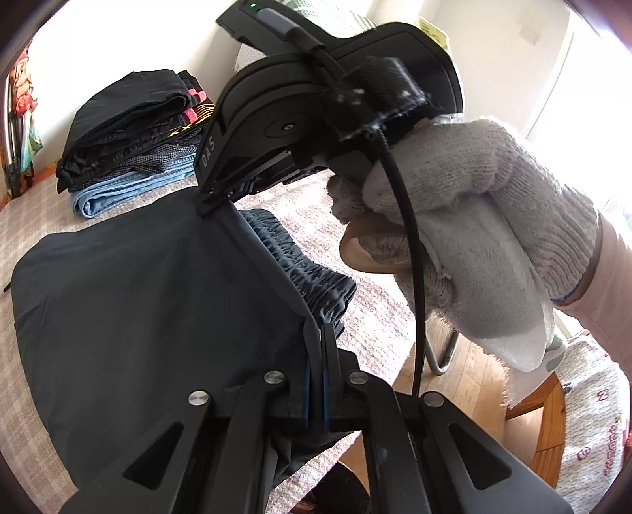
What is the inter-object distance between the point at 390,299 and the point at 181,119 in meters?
0.293

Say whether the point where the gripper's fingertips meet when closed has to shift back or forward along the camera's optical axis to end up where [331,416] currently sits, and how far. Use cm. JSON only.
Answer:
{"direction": "back", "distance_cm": 7.0}

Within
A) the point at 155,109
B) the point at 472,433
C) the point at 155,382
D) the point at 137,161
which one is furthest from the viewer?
the point at 137,161

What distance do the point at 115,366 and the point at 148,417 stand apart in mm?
38

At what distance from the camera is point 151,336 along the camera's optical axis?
0.120 meters

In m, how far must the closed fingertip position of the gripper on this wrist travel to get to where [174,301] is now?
0.088

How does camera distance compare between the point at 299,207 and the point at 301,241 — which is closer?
the point at 301,241

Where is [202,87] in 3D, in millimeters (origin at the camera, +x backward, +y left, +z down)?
(-414, 260, -422)

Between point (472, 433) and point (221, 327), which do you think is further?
point (221, 327)

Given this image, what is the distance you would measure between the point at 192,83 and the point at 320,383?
0.419 meters

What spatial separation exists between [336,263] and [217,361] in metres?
0.151

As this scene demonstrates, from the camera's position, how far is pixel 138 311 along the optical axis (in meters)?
0.125

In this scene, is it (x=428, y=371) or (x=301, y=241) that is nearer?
(x=301, y=241)

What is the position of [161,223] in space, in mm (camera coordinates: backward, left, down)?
(-167, 122, -33)

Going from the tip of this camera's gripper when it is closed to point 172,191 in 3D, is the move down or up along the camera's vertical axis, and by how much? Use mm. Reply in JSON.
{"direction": "up", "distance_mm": 123}

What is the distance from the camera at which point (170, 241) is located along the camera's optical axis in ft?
0.522

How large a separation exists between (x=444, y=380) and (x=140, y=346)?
845 mm

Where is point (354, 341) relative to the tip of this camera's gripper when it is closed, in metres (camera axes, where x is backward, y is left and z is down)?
(-0.059, -0.035, 0.028)

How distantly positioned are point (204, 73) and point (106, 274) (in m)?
0.531

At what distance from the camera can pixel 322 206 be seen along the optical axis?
0.961ft

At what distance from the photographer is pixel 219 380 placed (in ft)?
0.384

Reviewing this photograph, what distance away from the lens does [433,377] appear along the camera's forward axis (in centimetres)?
65.5

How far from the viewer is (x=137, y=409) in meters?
0.095

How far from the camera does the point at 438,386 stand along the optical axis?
0.636m

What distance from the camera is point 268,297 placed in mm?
158

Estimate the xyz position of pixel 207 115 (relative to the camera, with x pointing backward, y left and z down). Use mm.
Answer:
(-230, 125, -179)

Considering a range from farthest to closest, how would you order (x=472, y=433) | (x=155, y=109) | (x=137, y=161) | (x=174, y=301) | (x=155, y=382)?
(x=137, y=161)
(x=155, y=109)
(x=174, y=301)
(x=155, y=382)
(x=472, y=433)
